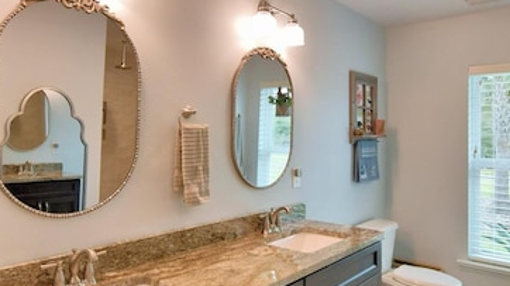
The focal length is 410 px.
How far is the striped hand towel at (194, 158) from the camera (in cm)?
186.2
